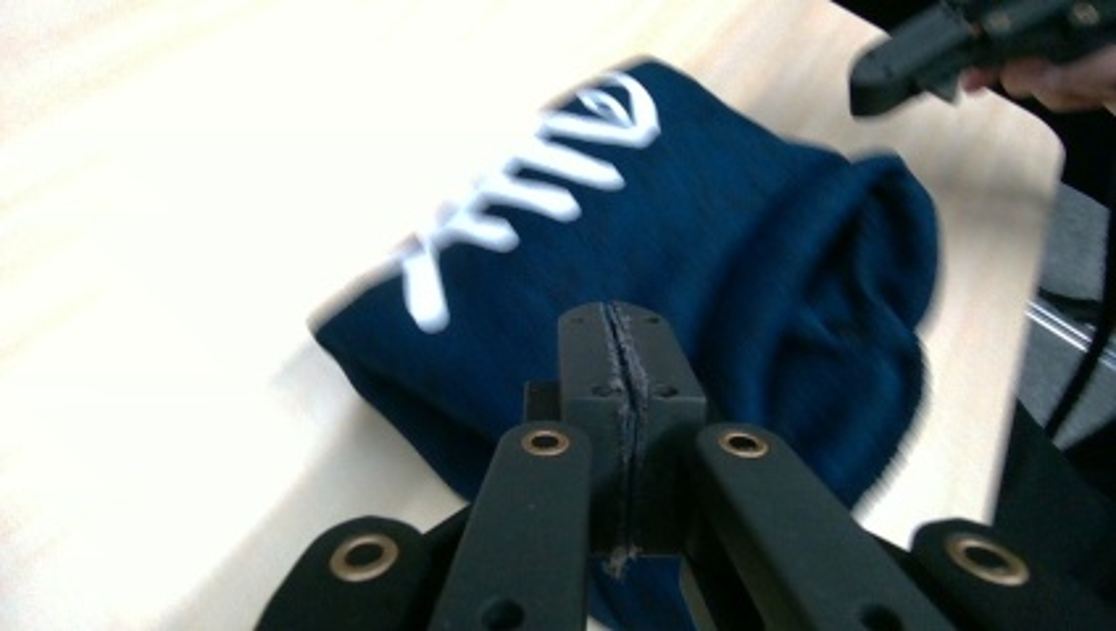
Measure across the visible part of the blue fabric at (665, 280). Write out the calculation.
Physical span ~ 18.9 cm
Opposite edges: (389, 275), (931, 286)
Span in pixels = sqrt((931 - 389)**2 + (286 - 275)**2) = 542 px
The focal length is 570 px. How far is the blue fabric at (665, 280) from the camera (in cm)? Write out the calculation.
Distance = focal length * physical span / span in pixels = 570 * 18.9 / 542 = 19.9 cm
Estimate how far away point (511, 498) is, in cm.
6.2
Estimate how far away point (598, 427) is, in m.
0.080
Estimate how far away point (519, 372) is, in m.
0.161
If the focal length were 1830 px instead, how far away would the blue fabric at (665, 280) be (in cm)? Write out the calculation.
Distance = focal length * physical span / span in pixels = 1830 * 18.9 / 542 = 63.8 cm
